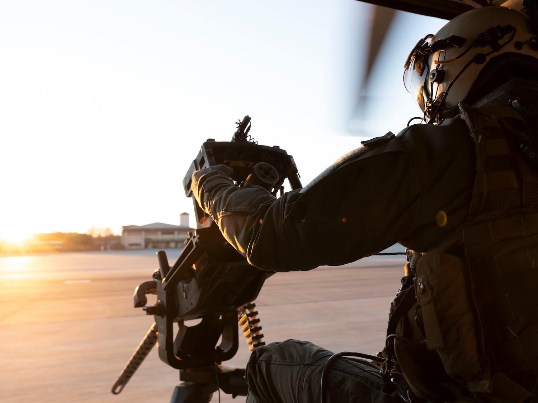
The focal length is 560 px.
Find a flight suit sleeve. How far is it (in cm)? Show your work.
Location: (355, 203)
Opposite edges: (230, 241), (473, 164)
Span in the image = √((473 - 230)² + (241 - 164)²) = 255 px
Real span ≈ 44.1 cm
Distance = focal length × real span / span in the image = 560 × 44.1 / 255 = 96.8 cm
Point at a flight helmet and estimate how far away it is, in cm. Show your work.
Location: (472, 57)
Opposite edges: (404, 84), (533, 31)
Span in the image = √((533 - 404)² + (84 - 31)²) = 139 px
Real span ≈ 32.3 cm
Distance = focal length × real span / span in the image = 560 × 32.3 / 139 = 130.1 cm
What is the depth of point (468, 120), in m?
0.956
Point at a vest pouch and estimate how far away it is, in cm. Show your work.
Location: (451, 317)
Opposite edges: (431, 252), (472, 390)
Span in the image = √((472 - 431)² + (390 - 252)²) = 144 px
Real span ≈ 22.7 cm
Distance = focal length × real span / span in the image = 560 × 22.7 / 144 = 88.3 cm
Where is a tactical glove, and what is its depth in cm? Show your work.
Location: (209, 183)
Opposite edges: (196, 201), (225, 165)
Span in the image = √((225 - 196)² + (201 - 165)²) = 46 px
Real span ≈ 10.8 cm
Distance = focal length × real span / span in the image = 560 × 10.8 / 46 = 131.5 cm
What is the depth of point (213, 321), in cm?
182.1
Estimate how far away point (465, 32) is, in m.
1.316
